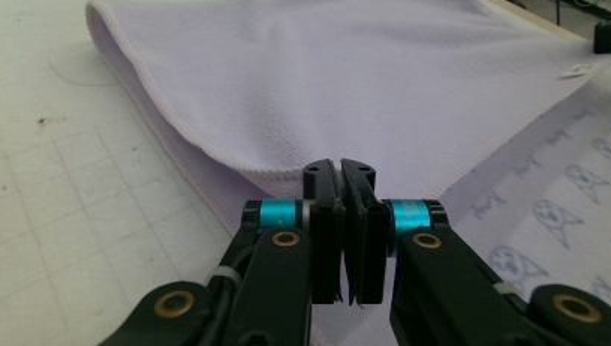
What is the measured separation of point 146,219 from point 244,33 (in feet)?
0.485

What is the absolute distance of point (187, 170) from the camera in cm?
16.3

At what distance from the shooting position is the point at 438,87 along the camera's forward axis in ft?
0.771

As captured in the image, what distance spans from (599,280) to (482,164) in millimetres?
84

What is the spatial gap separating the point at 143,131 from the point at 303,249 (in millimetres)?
148

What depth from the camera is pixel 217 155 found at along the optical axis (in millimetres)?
141

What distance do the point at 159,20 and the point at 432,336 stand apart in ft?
0.756

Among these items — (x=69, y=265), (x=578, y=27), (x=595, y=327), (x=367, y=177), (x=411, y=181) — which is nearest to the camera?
(x=595, y=327)

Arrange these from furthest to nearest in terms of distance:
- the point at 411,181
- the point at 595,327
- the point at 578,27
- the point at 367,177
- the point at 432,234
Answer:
the point at 578,27 > the point at 411,181 > the point at 367,177 > the point at 432,234 > the point at 595,327

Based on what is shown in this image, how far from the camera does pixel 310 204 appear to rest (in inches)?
3.35

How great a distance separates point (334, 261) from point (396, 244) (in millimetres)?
16

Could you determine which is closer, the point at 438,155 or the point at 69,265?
the point at 69,265

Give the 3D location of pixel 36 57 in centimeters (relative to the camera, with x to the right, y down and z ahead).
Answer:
(-17.0, -7.3, 20.3)

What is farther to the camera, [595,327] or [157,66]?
[157,66]

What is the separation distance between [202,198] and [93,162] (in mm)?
59

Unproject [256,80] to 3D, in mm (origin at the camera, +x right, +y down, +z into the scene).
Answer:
(-30, -57, 199)

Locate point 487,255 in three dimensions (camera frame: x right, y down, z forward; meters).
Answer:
(0.093, 0.042, 0.166)

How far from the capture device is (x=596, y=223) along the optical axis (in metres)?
0.194

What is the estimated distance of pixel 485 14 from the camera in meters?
0.331

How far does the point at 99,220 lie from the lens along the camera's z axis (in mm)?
142

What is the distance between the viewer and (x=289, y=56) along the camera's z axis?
0.218m

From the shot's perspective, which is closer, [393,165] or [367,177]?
[367,177]

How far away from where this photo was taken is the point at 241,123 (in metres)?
0.175
